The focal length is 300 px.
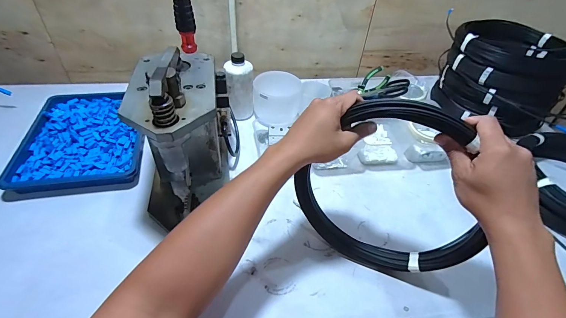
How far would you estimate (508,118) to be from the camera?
0.80m

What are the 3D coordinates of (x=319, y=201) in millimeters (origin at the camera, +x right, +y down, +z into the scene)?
(74, 87, 595)

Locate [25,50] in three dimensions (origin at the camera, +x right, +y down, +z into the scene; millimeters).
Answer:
(-754, -316, 859)

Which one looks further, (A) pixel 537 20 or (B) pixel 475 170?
(A) pixel 537 20

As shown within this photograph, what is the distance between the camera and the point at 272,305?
0.44 metres

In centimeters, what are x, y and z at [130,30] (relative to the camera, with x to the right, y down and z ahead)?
(-46.9, -39.5, 91.0)

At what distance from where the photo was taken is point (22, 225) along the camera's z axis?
0.51 meters

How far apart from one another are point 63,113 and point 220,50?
490 mm

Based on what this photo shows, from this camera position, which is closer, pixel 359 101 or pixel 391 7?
pixel 359 101

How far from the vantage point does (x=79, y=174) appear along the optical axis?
0.59m

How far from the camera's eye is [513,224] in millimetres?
304

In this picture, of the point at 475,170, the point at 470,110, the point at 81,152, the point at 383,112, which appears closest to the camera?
the point at 475,170

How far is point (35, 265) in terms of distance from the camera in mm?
458

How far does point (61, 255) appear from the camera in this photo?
0.47 meters

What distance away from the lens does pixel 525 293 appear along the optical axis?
0.912ft

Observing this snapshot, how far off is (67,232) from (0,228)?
121 mm

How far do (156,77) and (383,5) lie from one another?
866 millimetres

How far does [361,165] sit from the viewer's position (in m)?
0.69

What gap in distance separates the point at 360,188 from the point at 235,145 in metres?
0.29

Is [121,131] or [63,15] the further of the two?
[63,15]

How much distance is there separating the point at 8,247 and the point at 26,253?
0.04 m

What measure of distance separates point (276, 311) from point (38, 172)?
53.5 centimetres

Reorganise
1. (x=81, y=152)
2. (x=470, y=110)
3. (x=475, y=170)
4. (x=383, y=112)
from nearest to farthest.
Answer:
(x=475, y=170)
(x=383, y=112)
(x=81, y=152)
(x=470, y=110)
